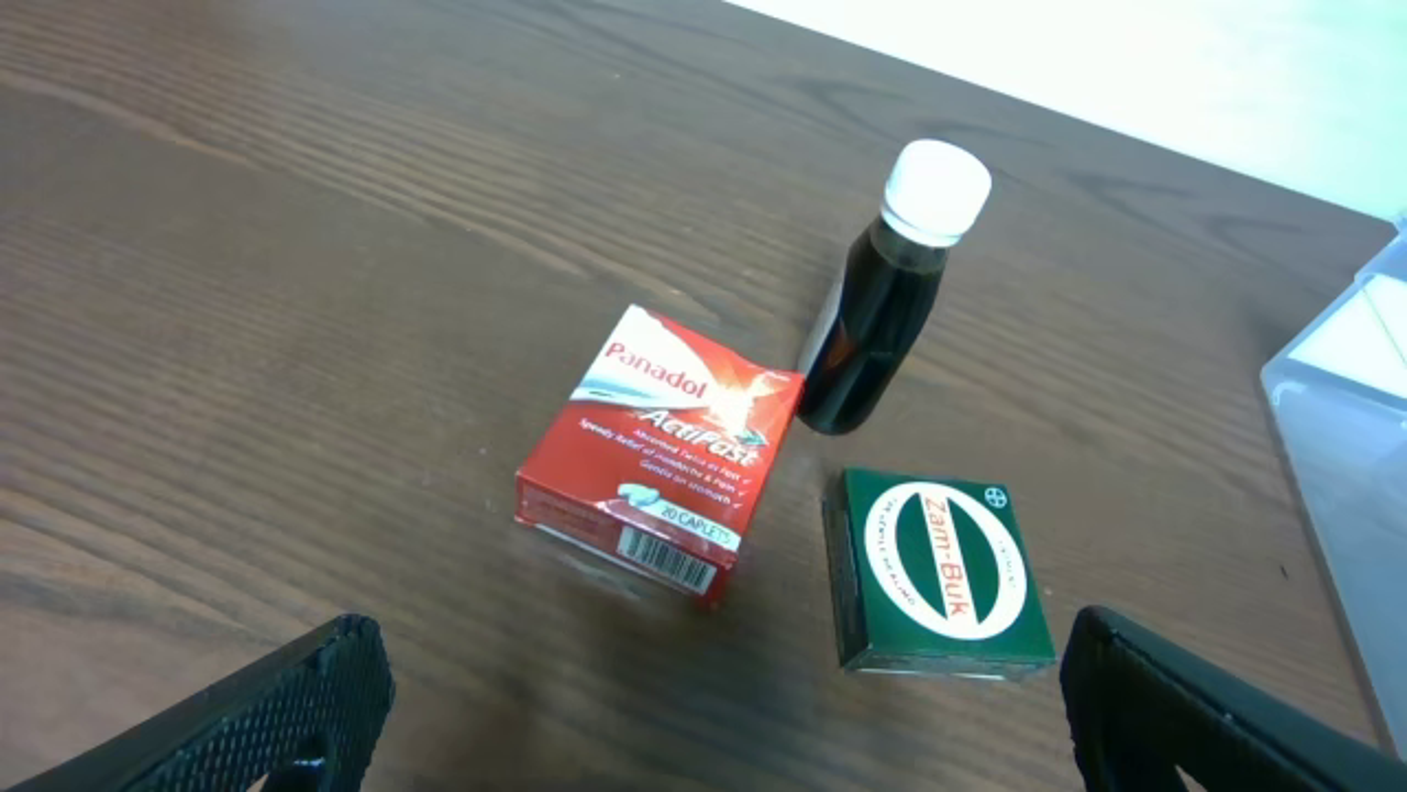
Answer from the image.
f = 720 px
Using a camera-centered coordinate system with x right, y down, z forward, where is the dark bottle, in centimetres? (5.9, -3.3, 24.0)
